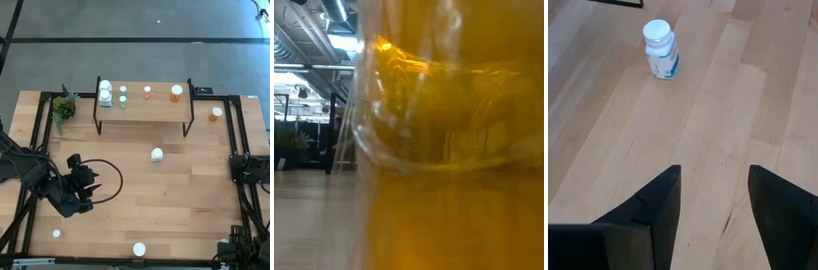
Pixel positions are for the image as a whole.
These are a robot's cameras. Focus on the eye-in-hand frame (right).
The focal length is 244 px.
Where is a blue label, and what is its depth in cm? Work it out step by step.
Location: (664, 66)
Opposite edges: (652, 71), (678, 57)
Size in pixels = sqrt((678 - 652)^2 + (71 - 57)^2) = 30 px
Actual size: about 4.9 cm
Distance from the camera = focal length * actual size / size in pixels = 244 * 4.9 / 30 = 39.9 cm
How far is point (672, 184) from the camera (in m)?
0.087
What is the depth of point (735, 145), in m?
0.347
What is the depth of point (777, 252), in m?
0.075
